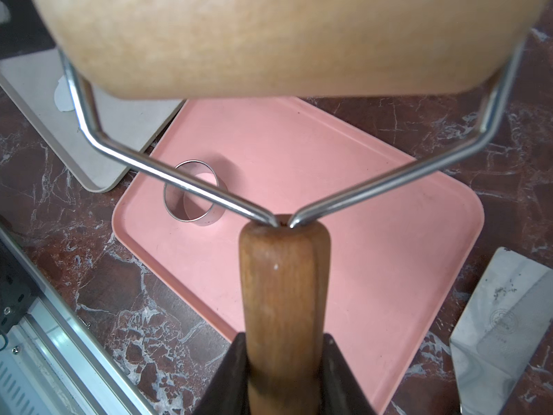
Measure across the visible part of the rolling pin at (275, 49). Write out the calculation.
Actual size ≈ 8.8 cm
Opposite edges: (63, 49), (512, 49)
Size in the image = 512 − 63 = 449 px
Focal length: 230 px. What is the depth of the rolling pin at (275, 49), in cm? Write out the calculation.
Distance from the camera = focal length × actual size / size in the image = 230 × 8.8 / 449 = 4.5 cm
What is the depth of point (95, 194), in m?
0.340
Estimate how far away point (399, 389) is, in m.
0.233
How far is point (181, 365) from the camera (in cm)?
27.4
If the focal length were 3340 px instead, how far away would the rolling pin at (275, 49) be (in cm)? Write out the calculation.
Distance from the camera = focal length × actual size / size in the image = 3340 × 8.8 / 449 = 65.5 cm
